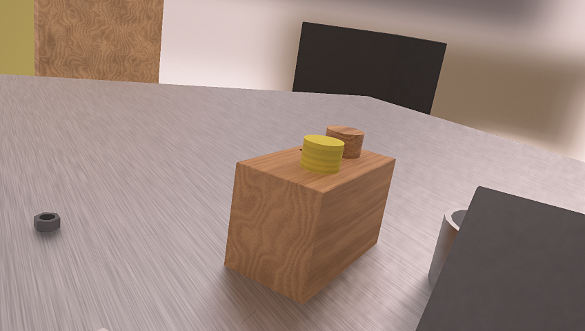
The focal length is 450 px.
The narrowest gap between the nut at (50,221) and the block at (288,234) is 4 in.
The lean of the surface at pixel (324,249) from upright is 0 degrees.
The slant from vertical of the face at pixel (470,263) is 90 degrees.
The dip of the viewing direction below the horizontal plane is 17 degrees.
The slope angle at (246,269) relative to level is 90 degrees.
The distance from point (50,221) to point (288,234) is 6 in.
